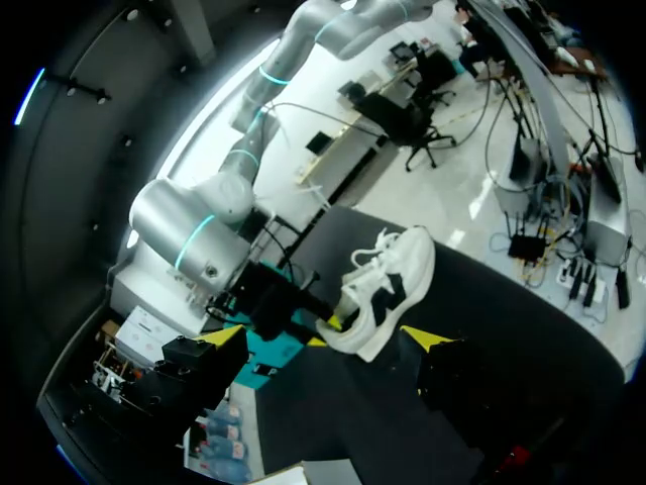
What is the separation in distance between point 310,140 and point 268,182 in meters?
0.877

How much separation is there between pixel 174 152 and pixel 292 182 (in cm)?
183.3

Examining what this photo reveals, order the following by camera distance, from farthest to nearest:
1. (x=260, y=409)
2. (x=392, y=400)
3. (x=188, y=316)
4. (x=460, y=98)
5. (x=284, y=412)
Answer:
1. (x=188, y=316)
2. (x=460, y=98)
3. (x=260, y=409)
4. (x=284, y=412)
5. (x=392, y=400)

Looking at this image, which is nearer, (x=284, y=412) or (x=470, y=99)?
(x=284, y=412)

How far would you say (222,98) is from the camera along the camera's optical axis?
2230mm

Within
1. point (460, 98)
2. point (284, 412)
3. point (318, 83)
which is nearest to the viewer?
point (284, 412)

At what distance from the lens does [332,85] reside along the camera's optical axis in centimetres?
269.9

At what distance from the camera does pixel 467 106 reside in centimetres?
179.3

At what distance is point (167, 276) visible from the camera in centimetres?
306.5

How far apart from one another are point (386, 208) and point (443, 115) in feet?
5.602

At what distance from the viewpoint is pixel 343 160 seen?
324.5 centimetres

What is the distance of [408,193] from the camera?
1.940 m

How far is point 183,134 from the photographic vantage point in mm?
2090

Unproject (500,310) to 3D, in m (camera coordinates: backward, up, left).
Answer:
(-0.220, -0.091, -0.255)

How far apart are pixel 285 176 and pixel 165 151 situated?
1.859 m

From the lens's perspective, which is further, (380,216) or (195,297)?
(195,297)

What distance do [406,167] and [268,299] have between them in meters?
2.311

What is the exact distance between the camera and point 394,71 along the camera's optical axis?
276.2 cm

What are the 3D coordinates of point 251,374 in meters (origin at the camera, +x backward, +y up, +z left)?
(-0.547, -0.388, 0.221)

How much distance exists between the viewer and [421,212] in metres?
1.631

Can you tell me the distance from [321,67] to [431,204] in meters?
2.905

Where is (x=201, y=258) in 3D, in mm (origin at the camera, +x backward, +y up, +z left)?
(-241, -13, 157)

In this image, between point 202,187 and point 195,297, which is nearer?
point 202,187
